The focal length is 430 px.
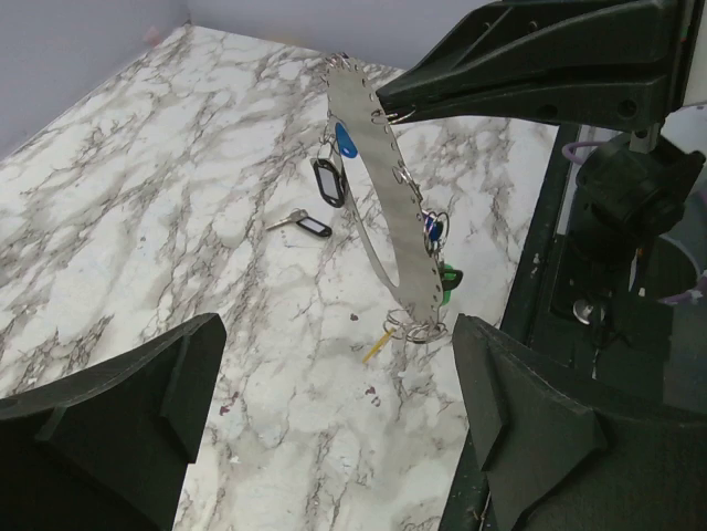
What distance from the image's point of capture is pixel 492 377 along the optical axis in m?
0.11

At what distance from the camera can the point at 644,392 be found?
393mm

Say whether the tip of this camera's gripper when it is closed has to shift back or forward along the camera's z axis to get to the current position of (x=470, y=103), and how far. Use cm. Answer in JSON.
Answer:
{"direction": "forward", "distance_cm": 5.9}

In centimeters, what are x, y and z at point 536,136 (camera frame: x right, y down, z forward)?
(25.2, -18.8, 60.5)

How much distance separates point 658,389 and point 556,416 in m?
0.41

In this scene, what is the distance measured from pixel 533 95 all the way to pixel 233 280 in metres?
0.37

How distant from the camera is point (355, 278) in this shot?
476 mm

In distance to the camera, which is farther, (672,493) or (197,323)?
(197,323)

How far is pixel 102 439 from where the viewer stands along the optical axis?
0.259 ft

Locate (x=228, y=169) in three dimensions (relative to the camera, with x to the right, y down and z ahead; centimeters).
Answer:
(-17.4, -13.6, 58.2)

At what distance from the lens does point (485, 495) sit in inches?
13.89

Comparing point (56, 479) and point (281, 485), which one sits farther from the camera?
point (281, 485)

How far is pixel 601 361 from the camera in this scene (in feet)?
1.35

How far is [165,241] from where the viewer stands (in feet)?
1.68

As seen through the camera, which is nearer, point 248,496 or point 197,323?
point 197,323

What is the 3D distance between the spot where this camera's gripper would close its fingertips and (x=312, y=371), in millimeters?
280

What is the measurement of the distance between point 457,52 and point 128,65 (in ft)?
2.39

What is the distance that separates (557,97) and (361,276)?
1.003ft

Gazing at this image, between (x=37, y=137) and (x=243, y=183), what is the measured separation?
13.60 inches

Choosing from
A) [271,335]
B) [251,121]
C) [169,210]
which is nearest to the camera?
[271,335]

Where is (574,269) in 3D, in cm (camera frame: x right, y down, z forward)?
(23.5, -0.2, 46.6)

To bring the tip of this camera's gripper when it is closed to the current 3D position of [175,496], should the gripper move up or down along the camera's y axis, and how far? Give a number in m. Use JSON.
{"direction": "down", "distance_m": 0.039}

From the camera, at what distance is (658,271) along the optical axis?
1.550 ft

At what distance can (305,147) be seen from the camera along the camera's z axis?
0.60 metres

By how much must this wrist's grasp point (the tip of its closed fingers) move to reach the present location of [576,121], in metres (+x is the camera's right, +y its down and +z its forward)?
(0.109, -0.089, 0.052)

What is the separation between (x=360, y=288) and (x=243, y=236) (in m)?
0.16

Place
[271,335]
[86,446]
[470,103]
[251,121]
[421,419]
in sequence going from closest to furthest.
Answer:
[86,446] → [470,103] → [421,419] → [271,335] → [251,121]
